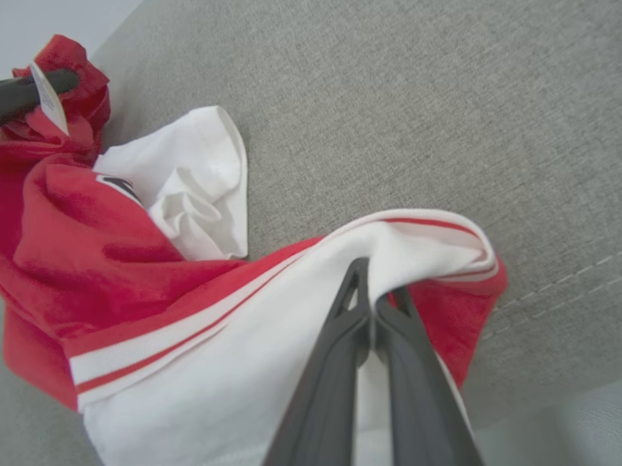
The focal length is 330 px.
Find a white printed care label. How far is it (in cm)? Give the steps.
Location: (50, 101)
Edges: (30, 64), (65, 134)
Apparent size = sqrt((65 - 30)**2 + (134 - 64)**2) = 78 px
Actual size ~ 3.8 cm
Depth = focal length * actual size / apparent size = 330 * 3.8 / 78 = 16.1 cm
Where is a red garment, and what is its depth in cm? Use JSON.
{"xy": [98, 283], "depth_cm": 11.8}
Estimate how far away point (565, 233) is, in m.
0.10
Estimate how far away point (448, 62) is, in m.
0.12
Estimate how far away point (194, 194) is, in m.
0.13
